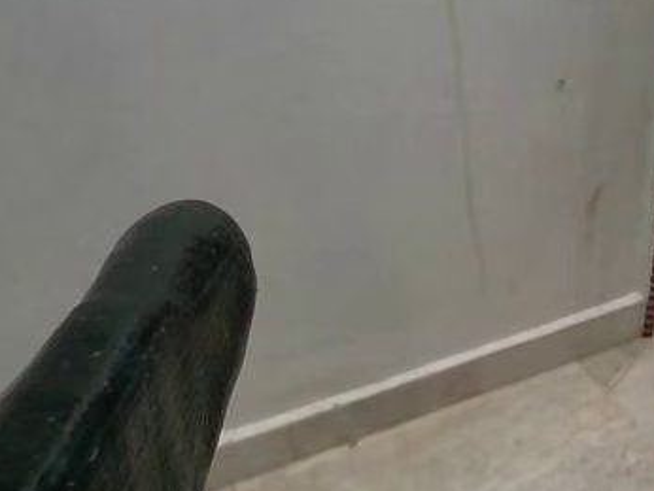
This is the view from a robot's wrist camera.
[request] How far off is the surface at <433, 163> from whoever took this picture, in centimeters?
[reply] 89.7 cm
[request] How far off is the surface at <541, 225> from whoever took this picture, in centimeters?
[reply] 99.3 cm
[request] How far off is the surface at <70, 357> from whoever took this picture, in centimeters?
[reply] 7.1 cm
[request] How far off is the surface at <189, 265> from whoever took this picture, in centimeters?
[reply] 8.7 cm
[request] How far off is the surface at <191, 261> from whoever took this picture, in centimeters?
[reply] 8.8 cm
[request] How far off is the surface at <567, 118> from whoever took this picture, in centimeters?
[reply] 91.0 cm
